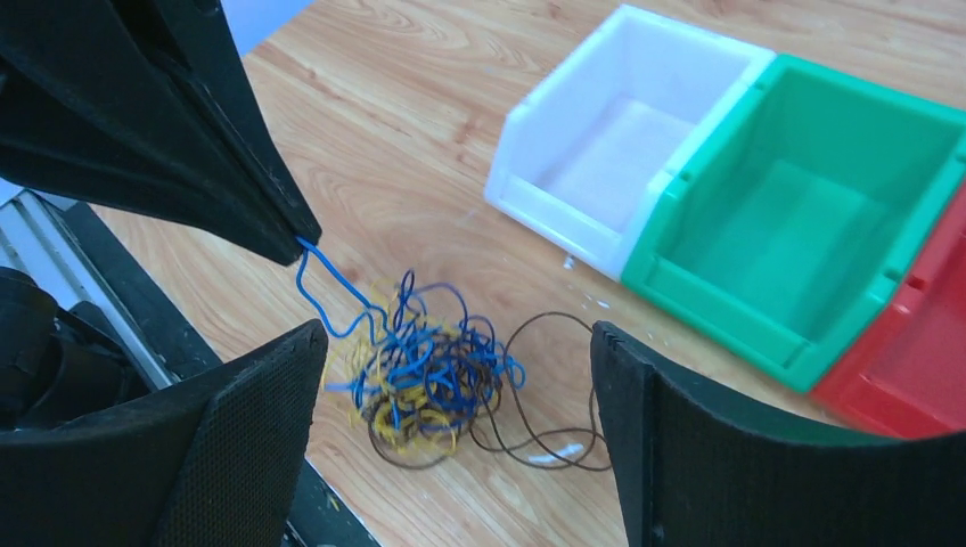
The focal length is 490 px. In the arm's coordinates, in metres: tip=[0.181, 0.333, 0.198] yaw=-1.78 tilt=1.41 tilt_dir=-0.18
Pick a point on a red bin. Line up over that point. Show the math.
Red bin: pixel (900, 399)
Where the gripper would land: (524, 454)
Error right in the picture: about 0.194 m
Error up in the picture: about 0.012 m
Picture right, in the arm's axes = (cos(yaw), sin(yaw)) = (cos(-1.78), sin(-1.78)) = (-0.208, -0.978)
Picture up, in the arm's axes = (-sin(yaw), cos(yaw)) = (0.978, -0.208)
Move = error right * picture right + error up * picture up = 0.194 * (-0.208, -0.978) + 0.012 * (0.978, -0.208) = (-0.029, -0.192) m
Goal = tip + move = (0.181, 0.333) + (-0.029, -0.192) = (0.152, 0.141) m
Length of the move = sqrt((-0.029)^2 + (-0.192)^2) = 0.194 m
Lined up before moving (within 0.02 m)? 0.194 >= 0.02, so no
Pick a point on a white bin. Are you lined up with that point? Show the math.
White bin: pixel (537, 211)
Where the gripper would land: (524, 454)
Error right in the picture: about 0.020 m
Error up in the picture: about 0.157 m
Picture right, in the arm's axes = (cos(yaw), sin(yaw)) = (cos(-1.78), sin(-1.78)) = (-0.208, -0.978)
Picture up, in the arm's axes = (-sin(yaw), cos(yaw)) = (0.978, -0.208)
Move = error right * picture right + error up * picture up = 0.020 * (-0.208, -0.978) + 0.157 * (0.978, -0.208) = (0.149, -0.052) m
Goal = tip + move = (0.181, 0.333) + (0.149, -0.052) = (0.330, 0.281) m
Length of the move = sqrt(0.149^2 + (-0.052)^2) = 0.158 m
Lined up (within 0.02 m)? 0.158 >= 0.02, so no
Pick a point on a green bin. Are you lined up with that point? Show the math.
Green bin: pixel (729, 308)
Where the gripper would land: (524, 454)
Error right in the picture: about 0.127 m
Error up in the picture: about 0.068 m
Picture right, in the arm's axes = (cos(yaw), sin(yaw)) = (cos(-1.78), sin(-1.78)) = (-0.208, -0.978)
Picture up, in the arm's axes = (-sin(yaw), cos(yaw)) = (0.978, -0.208)
Move = error right * picture right + error up * picture up = 0.127 * (-0.208, -0.978) + 0.068 * (0.978, -0.208) = (0.040, -0.138) m
Goal = tip + move = (0.181, 0.333) + (0.040, -0.138) = (0.221, 0.195) m
Length of the move = sqrt(0.040^2 + (-0.138)^2) = 0.144 m
Lined up (within 0.02 m)? 0.144 >= 0.02, so no
